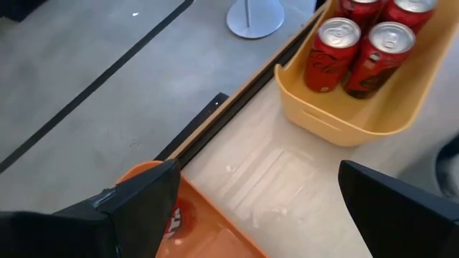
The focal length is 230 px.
1. what length is the red soda can at pixel (333, 49)
Round it.
About 5 inches, I think.
2. To grasp the red soda can at pixel (333, 49), what opening width is needed? Round it.
I'd estimate 2 inches.
3. How far does the orange bin at pixel (332, 117) lie from the point of view of this shot? Round it.
That's 12 inches.
4. Estimate the camera's range to the red soda can at pixel (333, 49). Round it.
Estimated at 13 inches.
